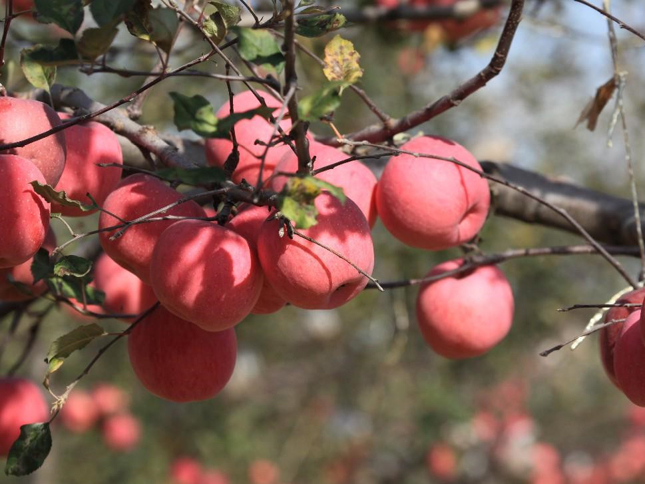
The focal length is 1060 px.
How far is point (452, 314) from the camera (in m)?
1.03
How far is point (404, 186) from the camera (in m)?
0.92
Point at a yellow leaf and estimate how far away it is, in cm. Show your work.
Location: (342, 60)
Edges: (334, 36), (348, 82)
Span in the image = √((348 − 334)² + (82 − 36)²) = 48 px
Real span ≈ 3.7 cm
Depth = focal length × real span / span in the image = 1060 × 3.7 / 48 = 81.7 cm
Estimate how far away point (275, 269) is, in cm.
77.0
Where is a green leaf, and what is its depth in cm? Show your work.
Location: (206, 116)
Edges: (174, 112), (271, 116)
Span in the image = √((271 − 174)² + (116 − 112)²) = 97 px
Real span ≈ 6.4 cm
Depth = focal length × real span / span in the image = 1060 × 6.4 / 97 = 69.9 cm
